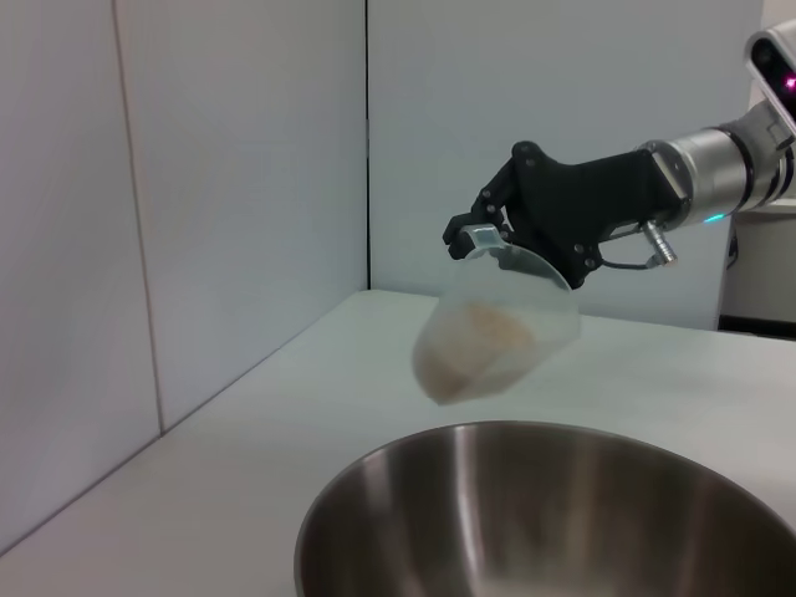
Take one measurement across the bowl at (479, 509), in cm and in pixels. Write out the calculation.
Physical size ≈ 20.7 cm
Opposite edges: (310, 509), (768, 509)
Size in pixels = 768 − 310 = 458 px
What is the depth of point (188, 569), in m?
0.445
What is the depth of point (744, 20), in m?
0.716
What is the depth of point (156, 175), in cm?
54.3
